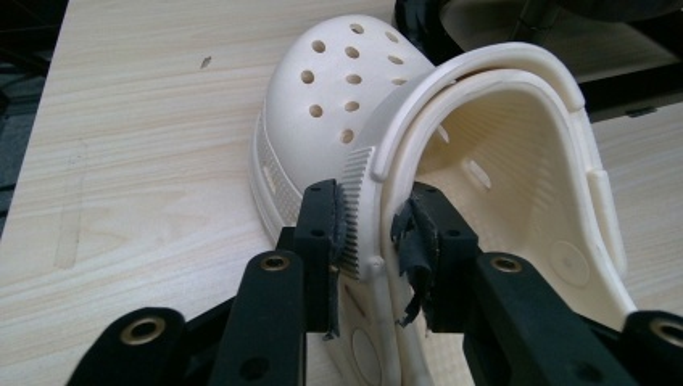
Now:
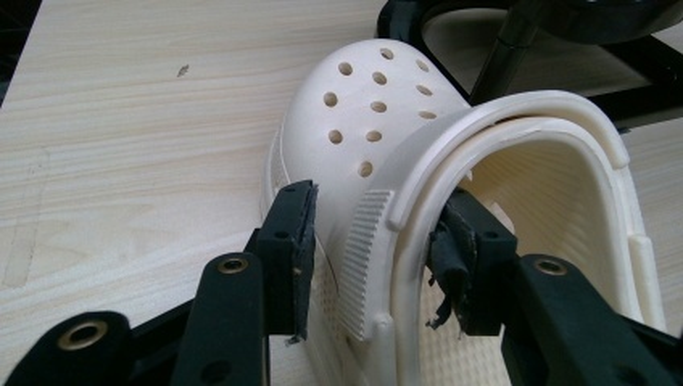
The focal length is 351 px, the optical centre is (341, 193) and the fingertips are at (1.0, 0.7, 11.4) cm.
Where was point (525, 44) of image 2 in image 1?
[547, 24]
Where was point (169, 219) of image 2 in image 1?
[200, 205]
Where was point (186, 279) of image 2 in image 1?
[219, 260]
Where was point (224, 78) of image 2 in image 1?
[246, 68]
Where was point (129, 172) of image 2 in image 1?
[161, 161]
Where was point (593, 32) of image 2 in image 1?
[619, 10]
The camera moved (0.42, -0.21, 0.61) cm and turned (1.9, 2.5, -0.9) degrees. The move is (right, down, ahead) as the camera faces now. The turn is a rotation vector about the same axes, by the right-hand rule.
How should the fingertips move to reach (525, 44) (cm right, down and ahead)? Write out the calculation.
Match in image 1: (547, 24)
Lens distortion: small
Corrected for the turn = (547, 24) rotated by (-1.9, -2.5, 0.9) degrees = (526, 45)
Disparity in x = 526 - 525 = 1 px, too small to triangulate
Depth by eye ~ 16.5 cm
Right of the camera ~ 8.8 cm
Down from the camera ~ -7.1 cm
From the fingertips = (right, down, depth) - fingertips = (8.8, -7.1, 16.5) - (1.0, 0.7, 11.4) = (7.8, -7.8, 5.1) cm
Is that point where the fingertips would close? no
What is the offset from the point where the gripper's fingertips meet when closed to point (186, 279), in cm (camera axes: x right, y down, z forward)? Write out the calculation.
Match in image 1: (219, 260)
Lens distortion: small, but the parallax is too slight for a reliable depth
Depth by eye ~ 16.5 cm
Right of the camera = (x - centre x) * depth / focal length = (186 - 341) * 16.5 / 351 = -7.3 cm
Down from the camera = (y - centre y) * depth / focal length = (279 - 193) * 16.5 / 351 = 4.0 cm
From the fingertips = (right, down, depth) - fingertips = (-7.3, 4.0, 16.5) - (1.0, 0.7, 11.4) = (-8.3, 3.3, 5.1) cm
Is that point where the fingertips would close? no
